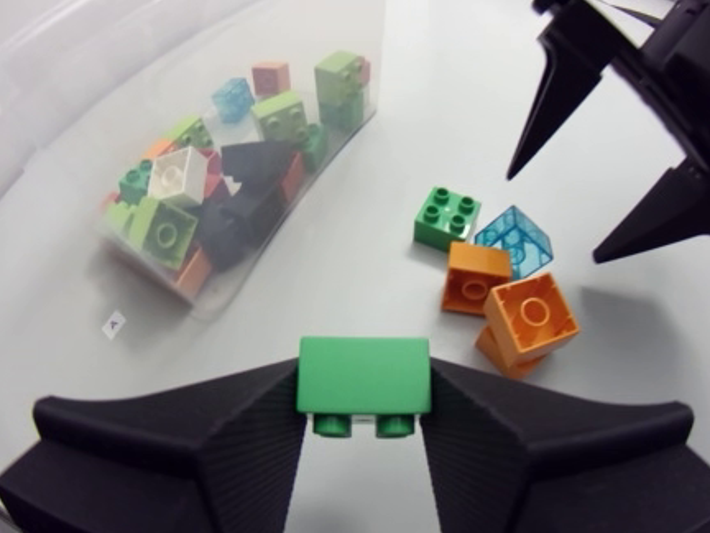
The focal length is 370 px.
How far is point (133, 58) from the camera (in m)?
0.087
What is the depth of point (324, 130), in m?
0.237
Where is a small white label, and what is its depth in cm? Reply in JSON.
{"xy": [117, 319], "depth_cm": 20.8}
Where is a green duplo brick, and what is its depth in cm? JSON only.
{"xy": [362, 374], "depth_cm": 8.4}
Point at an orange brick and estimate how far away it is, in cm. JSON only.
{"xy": [479, 265], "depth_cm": 17.2}
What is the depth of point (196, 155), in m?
0.142
